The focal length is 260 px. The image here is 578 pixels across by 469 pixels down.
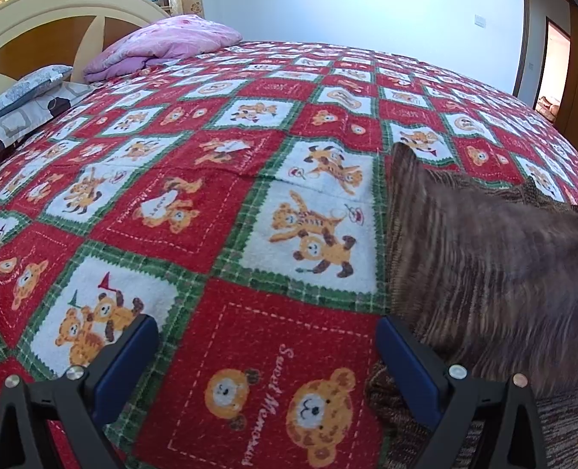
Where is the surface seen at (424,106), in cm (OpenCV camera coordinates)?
(22.6, -20.8, 34.8)

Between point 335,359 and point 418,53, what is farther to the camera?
point 418,53

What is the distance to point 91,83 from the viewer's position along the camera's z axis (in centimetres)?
70.1

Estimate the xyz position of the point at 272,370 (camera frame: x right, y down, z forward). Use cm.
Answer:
(-0.6, 5.6, 9.6)

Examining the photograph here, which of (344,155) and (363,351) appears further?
(344,155)

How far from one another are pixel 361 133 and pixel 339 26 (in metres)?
1.90

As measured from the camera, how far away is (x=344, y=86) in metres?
0.37

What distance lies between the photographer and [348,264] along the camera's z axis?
13.7cm

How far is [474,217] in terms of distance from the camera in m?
0.14

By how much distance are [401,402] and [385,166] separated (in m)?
0.18

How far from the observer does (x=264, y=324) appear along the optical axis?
11.0 centimetres

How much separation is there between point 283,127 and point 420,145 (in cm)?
14.9

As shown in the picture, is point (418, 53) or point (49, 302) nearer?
point (49, 302)

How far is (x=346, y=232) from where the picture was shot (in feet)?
0.50

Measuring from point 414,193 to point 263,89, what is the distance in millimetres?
287

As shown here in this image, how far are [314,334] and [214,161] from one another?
0.15 m

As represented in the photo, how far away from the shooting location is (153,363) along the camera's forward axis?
9.0 centimetres

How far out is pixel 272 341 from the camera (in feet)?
0.34

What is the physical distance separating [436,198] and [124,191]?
0.22 metres

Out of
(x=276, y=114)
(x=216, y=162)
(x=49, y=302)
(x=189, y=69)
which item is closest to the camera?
(x=49, y=302)

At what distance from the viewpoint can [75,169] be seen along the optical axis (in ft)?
0.68

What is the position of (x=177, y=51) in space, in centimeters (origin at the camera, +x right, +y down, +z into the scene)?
(-35.8, -62.8, 66.7)

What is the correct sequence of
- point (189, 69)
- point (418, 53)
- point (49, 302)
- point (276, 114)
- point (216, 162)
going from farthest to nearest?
point (418, 53)
point (189, 69)
point (276, 114)
point (216, 162)
point (49, 302)
